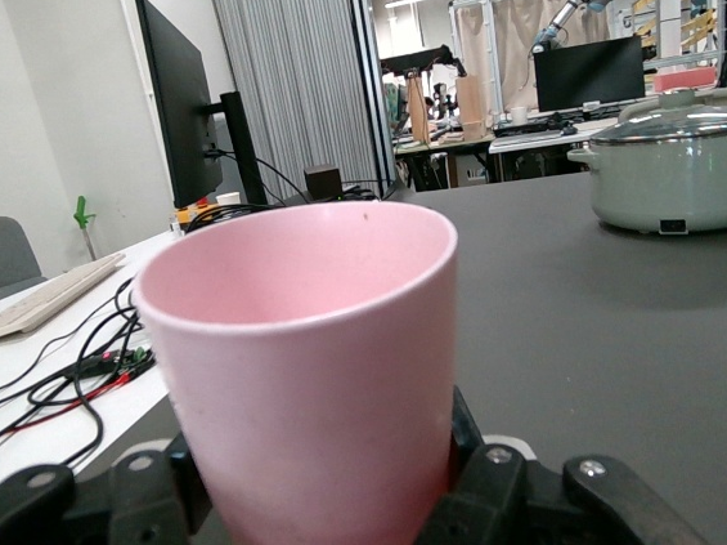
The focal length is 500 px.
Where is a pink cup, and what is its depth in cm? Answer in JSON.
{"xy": [309, 353], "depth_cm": 7.7}
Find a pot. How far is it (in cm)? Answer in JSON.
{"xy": [682, 173], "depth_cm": 64.5}
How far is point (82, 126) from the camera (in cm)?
235.7
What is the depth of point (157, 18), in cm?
78.6
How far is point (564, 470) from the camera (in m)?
0.113
